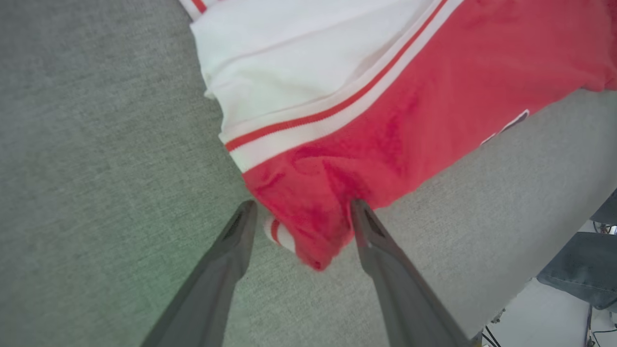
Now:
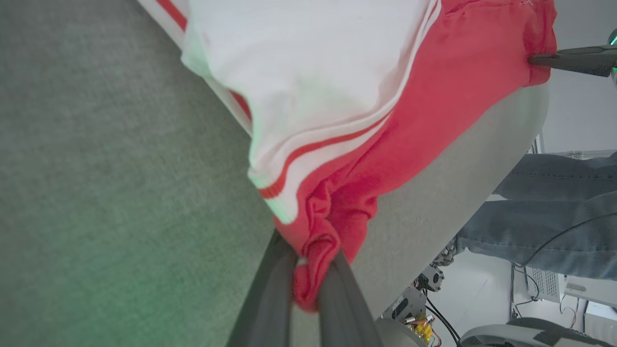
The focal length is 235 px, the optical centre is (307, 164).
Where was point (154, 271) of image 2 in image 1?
out of view
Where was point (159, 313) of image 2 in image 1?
out of view
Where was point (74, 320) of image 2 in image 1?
out of view
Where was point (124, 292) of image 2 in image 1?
out of view
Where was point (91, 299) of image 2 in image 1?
out of view
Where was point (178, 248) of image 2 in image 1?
out of view
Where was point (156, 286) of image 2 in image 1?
out of view
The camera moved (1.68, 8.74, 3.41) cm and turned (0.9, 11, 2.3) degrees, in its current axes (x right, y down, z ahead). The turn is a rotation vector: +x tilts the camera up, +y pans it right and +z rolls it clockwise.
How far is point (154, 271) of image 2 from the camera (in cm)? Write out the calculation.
Match in image 1: out of view, so can't triangulate
Depth by eye: about 9.2 cm
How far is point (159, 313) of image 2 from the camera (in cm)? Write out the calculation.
Match in image 1: out of view, so can't triangulate
Depth by eye: about 9.3 cm
